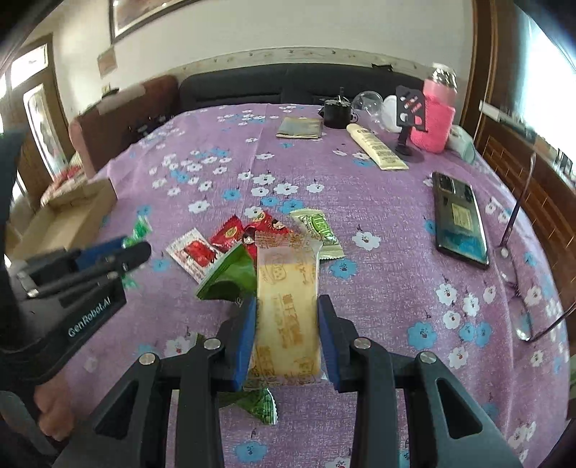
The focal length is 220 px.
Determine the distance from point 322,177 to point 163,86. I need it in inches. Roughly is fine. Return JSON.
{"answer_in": 69}
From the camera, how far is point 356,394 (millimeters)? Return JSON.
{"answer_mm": 116}
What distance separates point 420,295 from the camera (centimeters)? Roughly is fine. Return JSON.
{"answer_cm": 16}
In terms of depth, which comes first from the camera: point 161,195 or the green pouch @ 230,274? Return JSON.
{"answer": "green pouch @ 230,274"}
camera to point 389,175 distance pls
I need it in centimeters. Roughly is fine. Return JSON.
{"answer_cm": 28}
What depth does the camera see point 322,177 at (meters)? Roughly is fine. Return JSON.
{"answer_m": 0.27}
